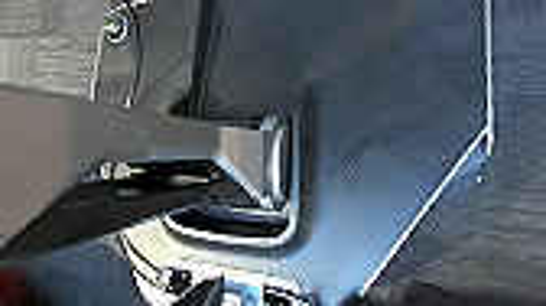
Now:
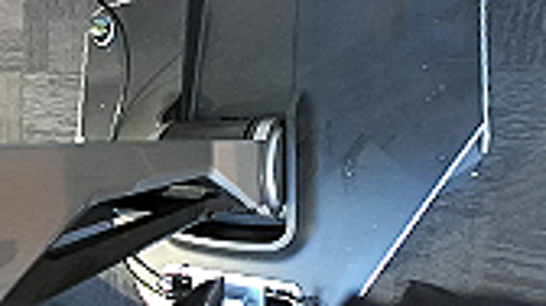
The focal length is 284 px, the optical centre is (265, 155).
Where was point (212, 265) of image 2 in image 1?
[212, 259]
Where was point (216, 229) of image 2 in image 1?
[216, 223]
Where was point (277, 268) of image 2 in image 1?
[277, 265]
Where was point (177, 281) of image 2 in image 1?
[176, 274]
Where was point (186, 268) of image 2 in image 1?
[186, 262]
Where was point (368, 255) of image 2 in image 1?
[369, 255]
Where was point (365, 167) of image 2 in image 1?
[368, 165]
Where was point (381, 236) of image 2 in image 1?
[383, 236]
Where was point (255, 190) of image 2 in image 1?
[259, 180]
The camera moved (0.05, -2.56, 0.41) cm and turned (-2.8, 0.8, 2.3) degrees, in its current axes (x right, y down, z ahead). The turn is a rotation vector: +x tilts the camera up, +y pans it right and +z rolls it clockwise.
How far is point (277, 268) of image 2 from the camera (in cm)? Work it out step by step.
Match in image 1: (277, 265)
Lens distortion: small
Corrected for the turn = (277, 265) rotated by (2.8, -0.8, -2.3) degrees = (277, 249)
Disparity in y = 249 - 268 = -19 px
Pixels from centre = 249 - 155 = 94 px
Depth = (focal length · move down - pixels from centre · move ahead) / disparity = (284 · (-2.56) - 94 · 0.41) / (-19) = (-727.04 - 38.54) / (-19) = -765.58 / (-19) = 40.3 cm
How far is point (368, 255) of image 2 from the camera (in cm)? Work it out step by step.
Match in image 1: (369, 255)
Lens distortion: small
Corrected for the turn = (369, 255) rotated by (2.8, -0.8, -2.3) degrees = (367, 235)
Disparity in y = 235 - 255 = -20 px
Pixels from centre = 235 - 155 = 80 px
Depth = (focal length · move down - pixels from centre · move ahead) / disparity = (284 · (-2.56) - 80 · 0.41) / (-20) = (-727.04 - 32.8) / (-20) = -759.84 / (-20) = 38.0 cm
